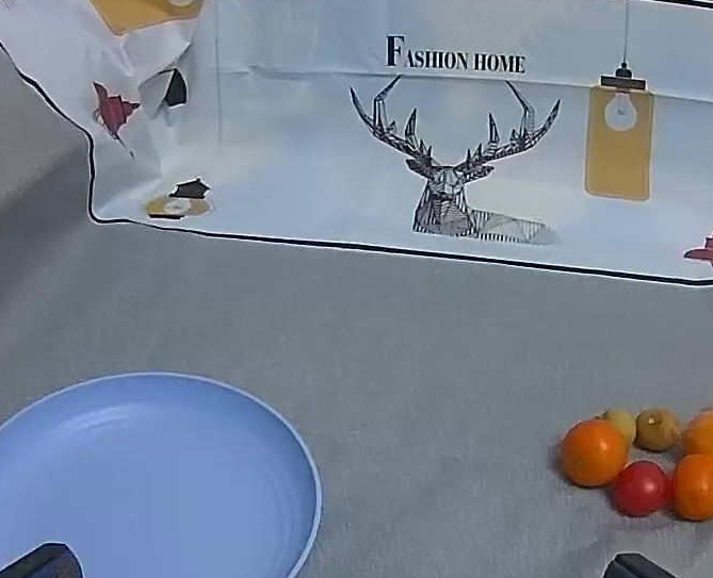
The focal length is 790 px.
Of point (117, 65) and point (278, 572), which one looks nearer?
point (278, 572)

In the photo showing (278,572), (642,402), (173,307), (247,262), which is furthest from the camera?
(247,262)

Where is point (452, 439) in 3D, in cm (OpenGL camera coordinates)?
(5.7, -8.9, -46.6)

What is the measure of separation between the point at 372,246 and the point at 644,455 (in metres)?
0.279

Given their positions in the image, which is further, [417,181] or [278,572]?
[417,181]

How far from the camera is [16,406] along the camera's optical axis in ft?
1.557

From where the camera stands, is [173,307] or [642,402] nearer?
[642,402]

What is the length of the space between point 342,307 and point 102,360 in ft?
0.568

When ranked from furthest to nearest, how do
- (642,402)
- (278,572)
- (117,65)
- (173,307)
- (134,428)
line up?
(117,65) > (173,307) > (642,402) > (134,428) > (278,572)

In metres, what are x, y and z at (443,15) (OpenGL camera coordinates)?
(0.079, 0.250, -0.693)

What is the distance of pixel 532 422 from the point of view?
476 mm

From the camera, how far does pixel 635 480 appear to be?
412mm

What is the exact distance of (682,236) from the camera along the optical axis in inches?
25.99

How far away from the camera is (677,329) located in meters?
0.554

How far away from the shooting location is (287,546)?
1.250 feet

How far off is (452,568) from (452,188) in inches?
15.72

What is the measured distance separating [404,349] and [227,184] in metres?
0.280

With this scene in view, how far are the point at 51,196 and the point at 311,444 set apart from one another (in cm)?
29.0

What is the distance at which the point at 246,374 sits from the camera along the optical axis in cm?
51.2

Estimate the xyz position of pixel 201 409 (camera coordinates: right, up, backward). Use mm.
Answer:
(-91, -70, -458)

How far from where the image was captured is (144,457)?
0.434 meters

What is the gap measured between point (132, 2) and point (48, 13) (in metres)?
0.082

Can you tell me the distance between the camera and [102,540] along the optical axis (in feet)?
1.263
